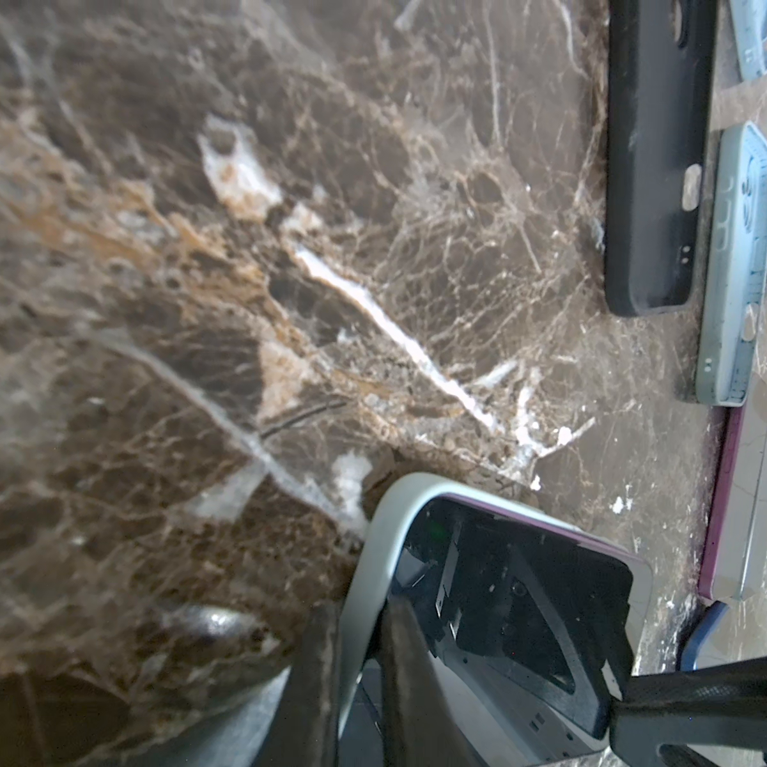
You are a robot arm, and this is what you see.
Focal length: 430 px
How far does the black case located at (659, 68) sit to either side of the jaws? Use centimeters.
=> 12.8 cm right.
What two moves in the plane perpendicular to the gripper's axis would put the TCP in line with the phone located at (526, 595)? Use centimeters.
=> 5.3 cm right, then 2.6 cm down.
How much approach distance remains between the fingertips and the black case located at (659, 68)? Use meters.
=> 0.151 m.
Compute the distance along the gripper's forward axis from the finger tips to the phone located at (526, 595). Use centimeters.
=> 2.9 cm.
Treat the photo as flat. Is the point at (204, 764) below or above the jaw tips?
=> Below.
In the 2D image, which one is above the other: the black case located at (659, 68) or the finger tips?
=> The black case located at (659, 68).
